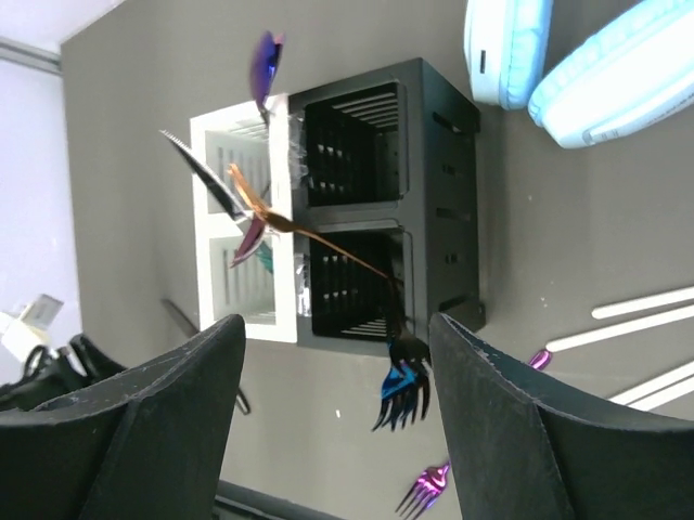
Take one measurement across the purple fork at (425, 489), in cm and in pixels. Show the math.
Real size ≈ 2.4 cm
Edges: (416, 482), (437, 498)
Size in the image = √((437 − 416)² + (498 − 482)²) = 26 px
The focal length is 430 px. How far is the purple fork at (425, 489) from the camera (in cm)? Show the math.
Depth = focal length × real size / size in the image = 430 × 2.4 / 26 = 39.7 cm
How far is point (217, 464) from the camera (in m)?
0.114
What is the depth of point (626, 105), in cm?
24.6
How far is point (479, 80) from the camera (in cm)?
29.2
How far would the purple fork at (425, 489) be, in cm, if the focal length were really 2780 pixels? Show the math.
Depth = focal length × real size / size in the image = 2780 × 2.4 / 26 = 256.6 cm
